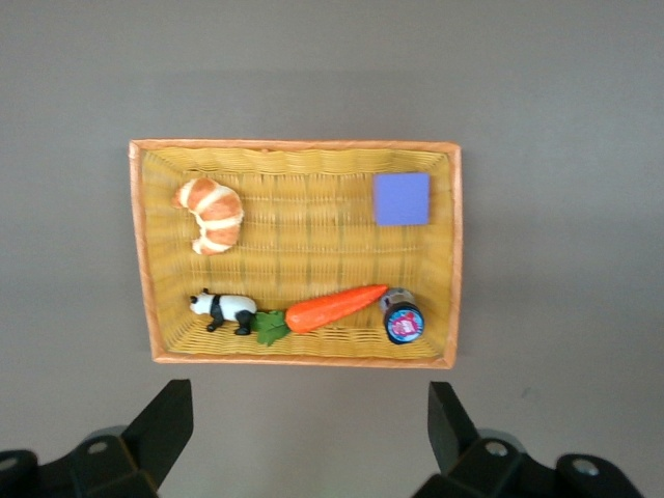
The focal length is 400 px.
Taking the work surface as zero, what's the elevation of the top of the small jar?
9.1 centimetres.
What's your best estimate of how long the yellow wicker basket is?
39.9 centimetres.
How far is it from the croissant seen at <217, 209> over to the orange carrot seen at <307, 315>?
17.9 centimetres.
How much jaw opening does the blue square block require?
6.4 centimetres.
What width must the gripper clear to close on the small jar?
4.2 centimetres.
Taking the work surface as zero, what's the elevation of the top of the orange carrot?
4.3 centimetres.
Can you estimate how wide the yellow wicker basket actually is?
27.7 centimetres.
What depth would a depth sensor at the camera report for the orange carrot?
53.3 centimetres.
